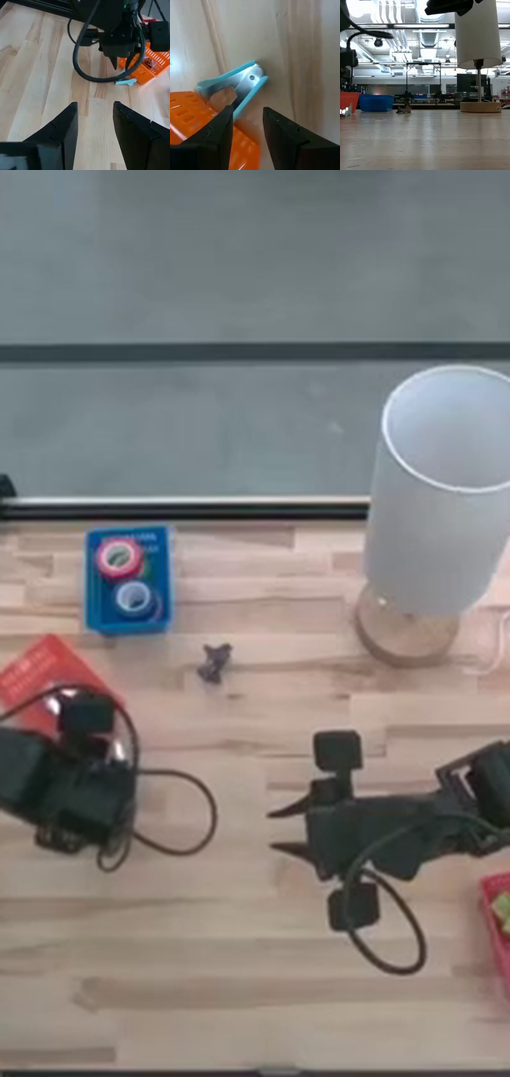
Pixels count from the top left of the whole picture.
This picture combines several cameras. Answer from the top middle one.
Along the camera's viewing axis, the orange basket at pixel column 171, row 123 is 8.9cm out.
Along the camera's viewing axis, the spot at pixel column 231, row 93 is 13.2cm out.
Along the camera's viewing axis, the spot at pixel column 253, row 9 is 11.3cm out.
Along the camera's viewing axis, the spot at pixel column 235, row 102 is 13.1cm out.
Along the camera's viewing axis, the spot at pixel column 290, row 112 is 12.3cm out.
